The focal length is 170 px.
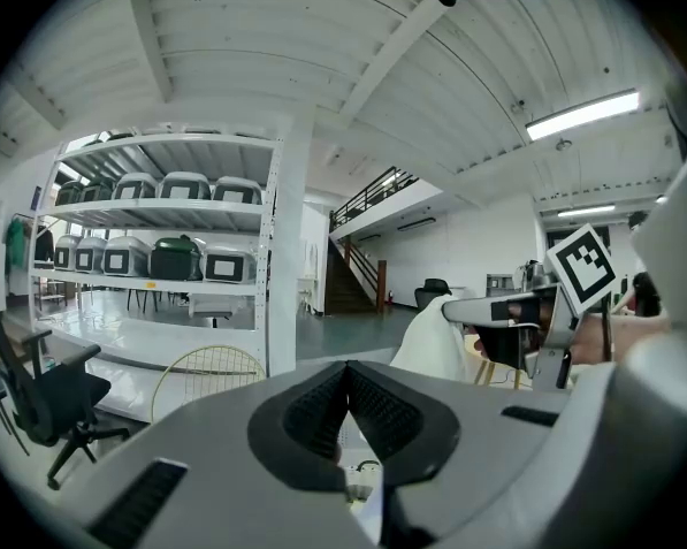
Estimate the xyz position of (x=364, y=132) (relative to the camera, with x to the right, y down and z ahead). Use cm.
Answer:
(23.3, -158.3, 161.0)

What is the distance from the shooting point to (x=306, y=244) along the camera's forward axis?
182.31 inches

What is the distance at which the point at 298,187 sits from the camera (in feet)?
4.416

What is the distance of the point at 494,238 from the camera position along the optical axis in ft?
8.875

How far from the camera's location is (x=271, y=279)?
4.148 ft

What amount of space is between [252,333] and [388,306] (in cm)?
416.4

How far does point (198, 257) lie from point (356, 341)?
1.899m

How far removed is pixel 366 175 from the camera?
24.529ft

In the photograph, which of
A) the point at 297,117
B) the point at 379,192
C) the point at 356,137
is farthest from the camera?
the point at 379,192

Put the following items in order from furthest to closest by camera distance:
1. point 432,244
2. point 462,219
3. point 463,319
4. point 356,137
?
point 432,244, point 462,219, point 356,137, point 463,319

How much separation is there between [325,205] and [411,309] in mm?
6069

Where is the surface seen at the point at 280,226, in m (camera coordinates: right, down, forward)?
(-0.498, -0.381, 1.293)

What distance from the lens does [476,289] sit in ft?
9.847

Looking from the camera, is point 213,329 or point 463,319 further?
point 213,329

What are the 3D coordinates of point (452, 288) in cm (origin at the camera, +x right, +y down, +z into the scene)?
(216.2, 27.7, 310.5)

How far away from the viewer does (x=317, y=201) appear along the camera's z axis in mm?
7671

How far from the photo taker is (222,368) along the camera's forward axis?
74.0cm

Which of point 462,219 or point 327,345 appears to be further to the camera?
point 462,219

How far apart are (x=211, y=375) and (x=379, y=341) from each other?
1.882 m

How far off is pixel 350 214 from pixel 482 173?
185.17 inches

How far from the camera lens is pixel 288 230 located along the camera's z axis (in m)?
1.319

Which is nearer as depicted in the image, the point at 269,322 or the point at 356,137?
the point at 269,322

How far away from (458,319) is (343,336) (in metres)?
2.254
